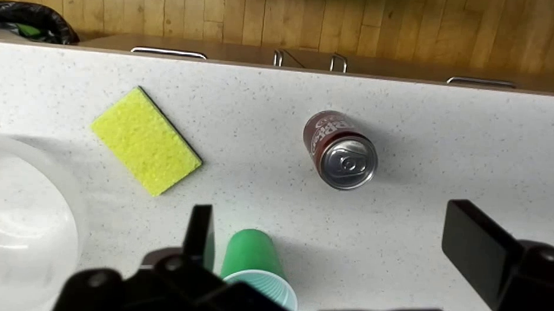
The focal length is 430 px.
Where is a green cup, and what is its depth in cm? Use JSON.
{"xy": [251, 267], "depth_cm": 41.8}
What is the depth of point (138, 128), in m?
0.473
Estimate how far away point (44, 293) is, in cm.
48.9
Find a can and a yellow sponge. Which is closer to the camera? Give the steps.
Can: pixel (340, 148), depth ≈ 38.8 cm
Yellow sponge: pixel (133, 127), depth ≈ 47.3 cm
Depths: 38.8 < 47.3
Answer: can
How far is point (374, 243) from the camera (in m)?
0.546
